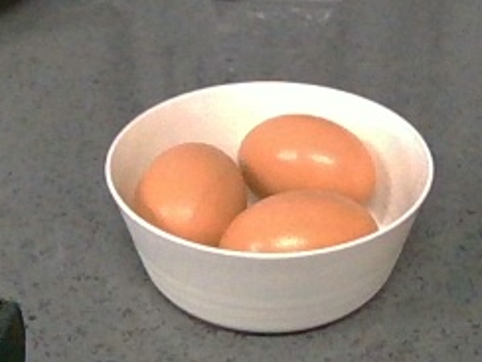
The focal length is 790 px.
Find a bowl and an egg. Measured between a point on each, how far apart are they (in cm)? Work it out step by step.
Bowl: pixel (232, 289), depth ≈ 25.1 cm
Egg: pixel (293, 220), depth ≈ 25.6 cm
Difference across the image ≈ 2.9 cm
Depth difference = 25.6 - 25.1 = 0.5 cm
Total distance = sqrt(difference across the image^2 + depth difference^2) = sqrt(2.9^2 + 0.5^2) = 2.9 cm
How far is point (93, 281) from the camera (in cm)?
29.5
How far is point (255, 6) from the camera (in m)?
0.55
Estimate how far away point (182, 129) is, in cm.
31.7
